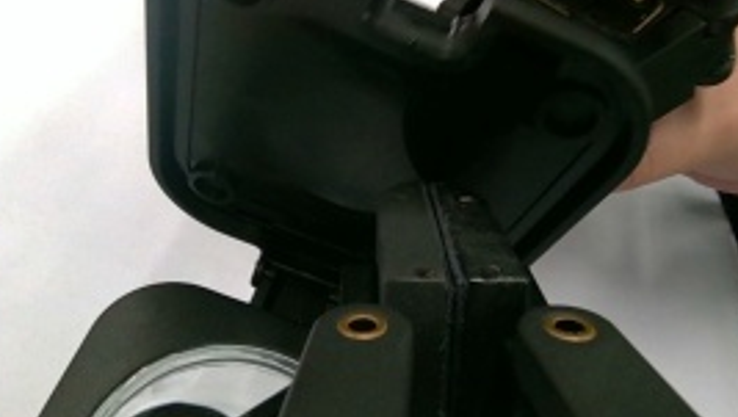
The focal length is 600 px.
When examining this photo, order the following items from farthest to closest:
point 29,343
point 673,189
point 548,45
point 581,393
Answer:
point 673,189 → point 29,343 → point 548,45 → point 581,393

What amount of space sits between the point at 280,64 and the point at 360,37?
0.021 m

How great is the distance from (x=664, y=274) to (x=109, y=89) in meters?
0.271

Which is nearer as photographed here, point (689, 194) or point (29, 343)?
point (29, 343)

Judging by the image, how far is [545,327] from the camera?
0.243ft

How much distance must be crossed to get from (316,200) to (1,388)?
0.131m

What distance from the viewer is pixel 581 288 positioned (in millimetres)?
271

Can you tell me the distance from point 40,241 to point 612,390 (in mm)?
203

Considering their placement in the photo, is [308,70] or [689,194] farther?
[689,194]

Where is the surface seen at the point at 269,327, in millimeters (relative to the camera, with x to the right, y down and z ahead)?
(-20, 23, 117)

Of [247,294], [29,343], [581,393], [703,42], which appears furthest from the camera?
[247,294]

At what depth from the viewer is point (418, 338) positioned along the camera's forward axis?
0.083 m

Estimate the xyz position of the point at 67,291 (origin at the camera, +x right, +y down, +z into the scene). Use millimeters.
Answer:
(-102, 28, 201)

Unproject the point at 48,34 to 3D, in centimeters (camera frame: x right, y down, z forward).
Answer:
(-14.2, -7.7, 26.6)

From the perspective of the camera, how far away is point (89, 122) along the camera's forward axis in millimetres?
245

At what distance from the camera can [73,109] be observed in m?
0.247

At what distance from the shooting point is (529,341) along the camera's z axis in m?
0.072

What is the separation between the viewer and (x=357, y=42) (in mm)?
94

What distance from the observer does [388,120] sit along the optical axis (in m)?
0.115

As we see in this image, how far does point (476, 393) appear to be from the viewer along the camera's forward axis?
0.084 metres

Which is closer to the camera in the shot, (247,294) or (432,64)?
(432,64)

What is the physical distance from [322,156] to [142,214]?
136 millimetres

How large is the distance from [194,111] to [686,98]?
0.408 feet
